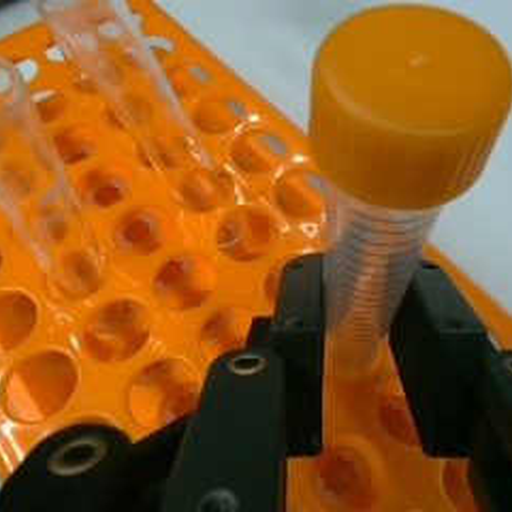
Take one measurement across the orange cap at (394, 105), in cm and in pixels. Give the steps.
True size ≈ 1.8 cm
Edges: (312, 96), (503, 117)
Size in the image = sqrt((503 - 312)^2 + (117 - 96)^2) = 192 px
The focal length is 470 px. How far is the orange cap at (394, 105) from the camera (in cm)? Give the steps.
Depth = focal length * true size / size in the image = 470 * 1.8 / 192 = 4.4 cm
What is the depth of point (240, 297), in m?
0.13
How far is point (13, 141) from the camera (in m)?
0.08
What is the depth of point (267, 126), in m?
0.16
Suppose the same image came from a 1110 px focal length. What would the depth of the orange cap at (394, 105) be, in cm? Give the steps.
Depth = focal length * true size / size in the image = 1110 * 1.8 / 192 = 10.4 cm
